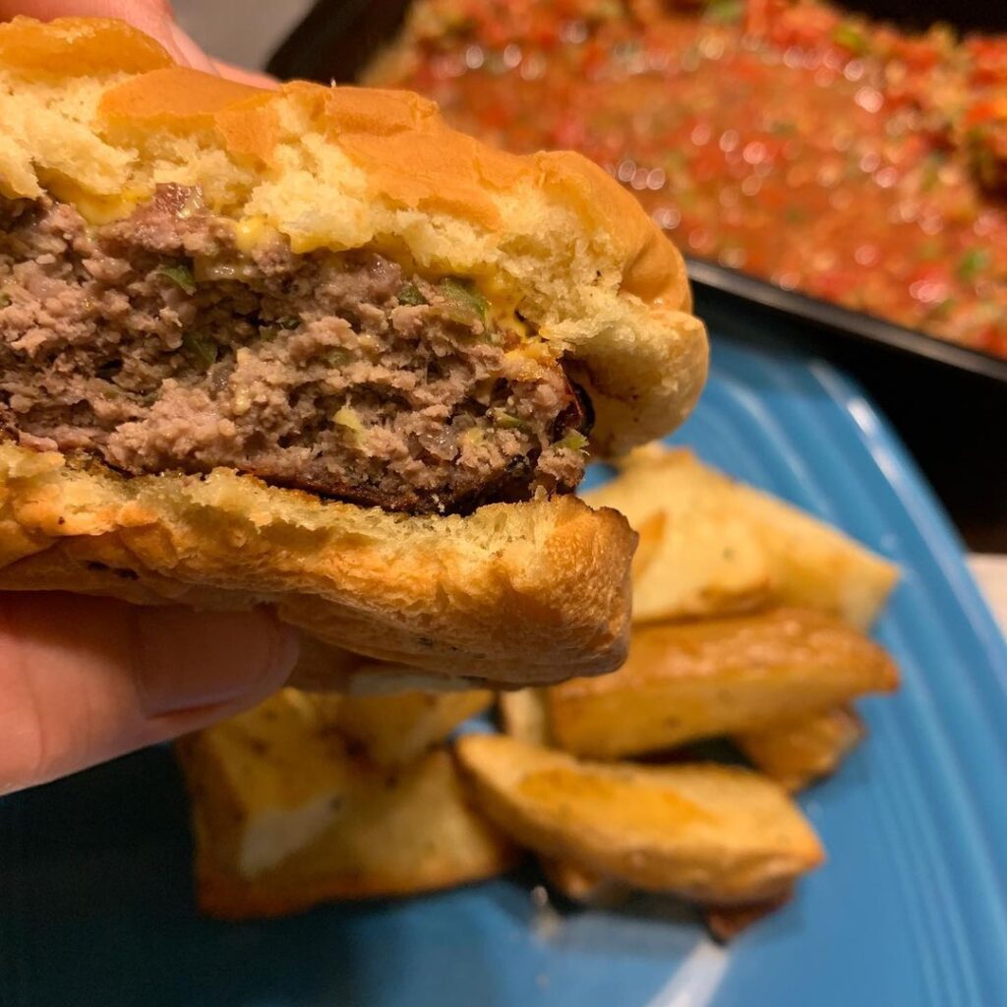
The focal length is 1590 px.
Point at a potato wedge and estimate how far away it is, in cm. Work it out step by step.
Pixel: (645, 819)
Edge pixels: (461, 764), (821, 861)
Apparent size = sqrt((821 - 461)^2 + (861 - 764)^2) = 373 px
True size ≈ 6.3 cm
Depth = focal length * true size / apparent size = 1590 * 6.3 / 373 = 26.9 cm
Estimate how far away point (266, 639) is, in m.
0.23
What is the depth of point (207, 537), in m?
0.20
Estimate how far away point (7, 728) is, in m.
0.21
